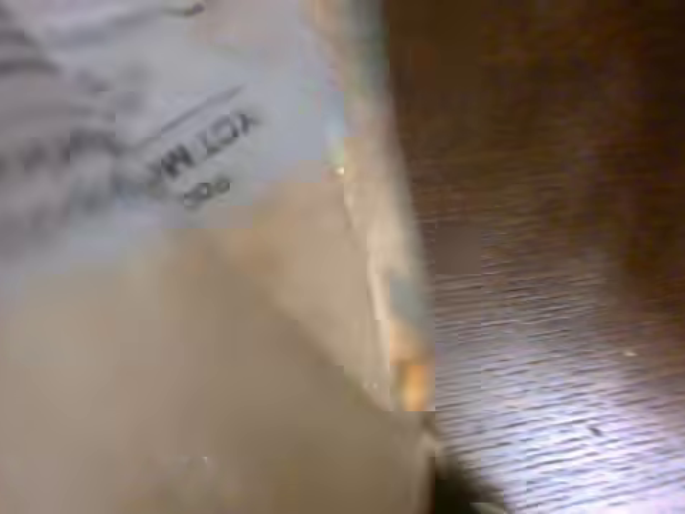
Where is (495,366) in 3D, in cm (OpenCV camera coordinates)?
(3.7, 2.6, 11.6)

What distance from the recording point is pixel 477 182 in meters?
0.110

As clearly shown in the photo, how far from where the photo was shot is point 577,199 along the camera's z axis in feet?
0.379

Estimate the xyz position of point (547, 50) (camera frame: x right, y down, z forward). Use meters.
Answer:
(0.047, -0.047, 0.110)

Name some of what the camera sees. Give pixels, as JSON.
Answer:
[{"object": "pale printed packet", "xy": [127, 286]}]

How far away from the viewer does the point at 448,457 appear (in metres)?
0.116

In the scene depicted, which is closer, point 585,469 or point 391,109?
point 391,109

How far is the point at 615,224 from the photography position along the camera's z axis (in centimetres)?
11.9

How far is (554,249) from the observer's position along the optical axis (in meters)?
0.116

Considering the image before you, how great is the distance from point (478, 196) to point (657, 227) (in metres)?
0.048

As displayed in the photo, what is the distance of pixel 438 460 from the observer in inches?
4.53

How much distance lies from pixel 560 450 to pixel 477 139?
81 millimetres

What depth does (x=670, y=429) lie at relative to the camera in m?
0.129

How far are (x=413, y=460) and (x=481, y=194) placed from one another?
0.215 feet

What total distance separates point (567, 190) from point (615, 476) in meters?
0.076

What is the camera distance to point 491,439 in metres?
0.118
